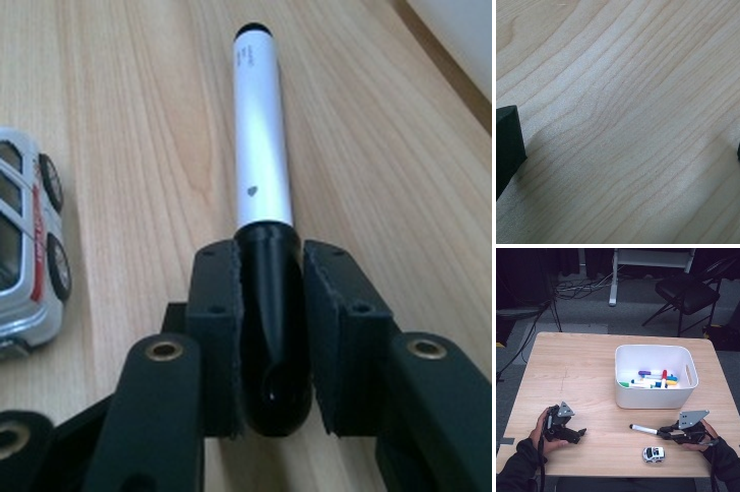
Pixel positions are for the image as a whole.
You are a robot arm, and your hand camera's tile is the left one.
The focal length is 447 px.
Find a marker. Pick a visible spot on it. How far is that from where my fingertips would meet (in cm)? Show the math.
Where the fingertips would meet: at (267, 272), depth ≈ 11.2 cm
Marker: at (261, 144), depth ≈ 11.6 cm
Forward = object depth - fingertip depth = 11.6 - 11.2 = 0.4 cm
Right of the fingertips ≈ -0.1 cm
Down from the fingertips ≈ -3.3 cm
Straight-line distance = √(forward² + right² + down²) = √(0.4² + (-0.1)² + (-3.3)²) = 3.3 cm
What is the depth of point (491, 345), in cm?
11.1
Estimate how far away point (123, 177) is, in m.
0.136
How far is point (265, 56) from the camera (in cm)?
15.1
